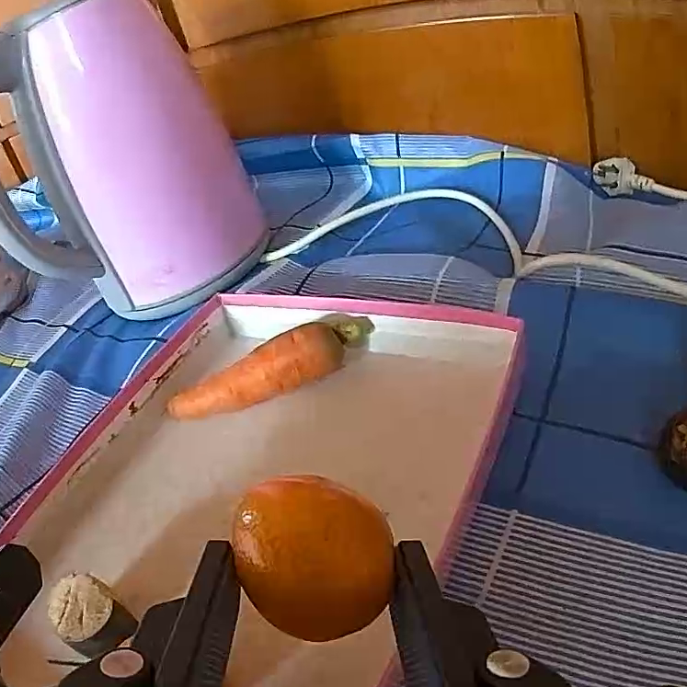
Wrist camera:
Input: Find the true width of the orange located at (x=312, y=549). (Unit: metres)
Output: Around 0.032 metres, I'd say.
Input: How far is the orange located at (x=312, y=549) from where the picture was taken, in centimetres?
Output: Roughly 10.6 centimetres.
